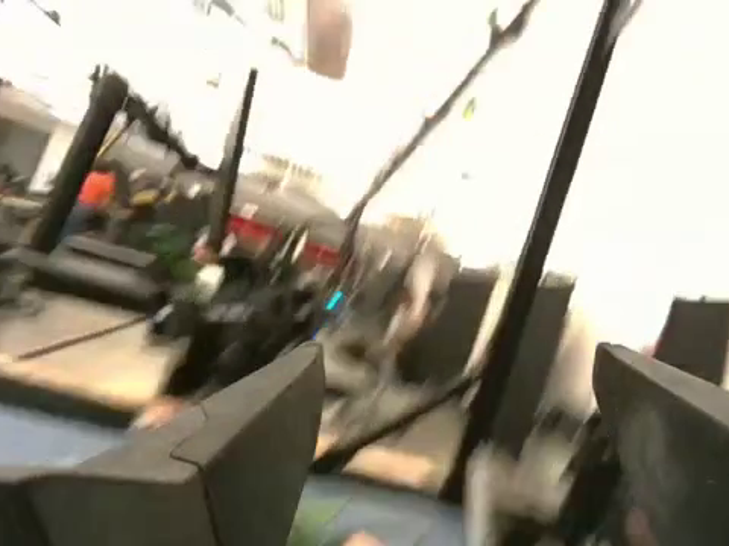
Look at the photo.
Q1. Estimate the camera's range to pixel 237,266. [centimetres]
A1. 62.8 centimetres

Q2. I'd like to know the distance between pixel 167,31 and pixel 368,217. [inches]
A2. 78.9 inches

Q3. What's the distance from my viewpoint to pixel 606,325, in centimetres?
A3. 312.9 centimetres

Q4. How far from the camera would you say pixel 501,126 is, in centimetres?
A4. 355.1 centimetres

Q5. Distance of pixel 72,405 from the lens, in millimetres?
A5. 713 millimetres

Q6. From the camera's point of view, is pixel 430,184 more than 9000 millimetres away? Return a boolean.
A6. False

